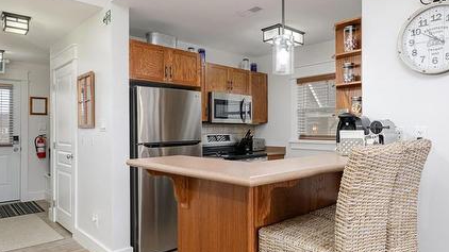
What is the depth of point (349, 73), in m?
2.56
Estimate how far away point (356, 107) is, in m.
2.52
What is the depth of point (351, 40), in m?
2.50
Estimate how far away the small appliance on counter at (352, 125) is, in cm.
196.5
